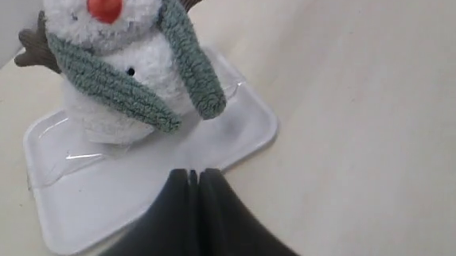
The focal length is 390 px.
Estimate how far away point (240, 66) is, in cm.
48.1
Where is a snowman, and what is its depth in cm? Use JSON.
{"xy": [137, 71], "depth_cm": 36.9}
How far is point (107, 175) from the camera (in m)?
0.418
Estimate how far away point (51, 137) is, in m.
0.474
